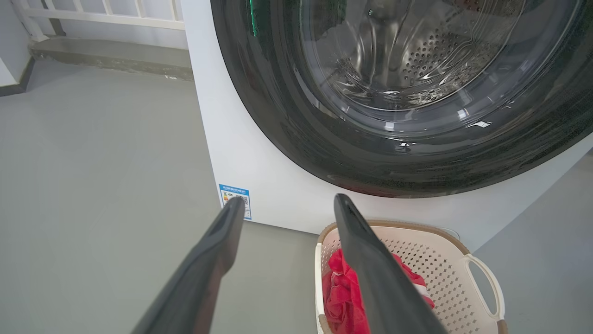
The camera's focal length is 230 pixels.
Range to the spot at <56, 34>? I'd estimate 1.112 meters.
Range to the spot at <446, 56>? I'd estimate 0.273 meters.
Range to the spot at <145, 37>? I'd estimate 1.041 meters.
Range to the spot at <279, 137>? I'd estimate 0.315 meters.
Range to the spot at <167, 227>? I'd estimate 0.539 meters.
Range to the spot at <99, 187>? I'd estimate 0.608 meters.
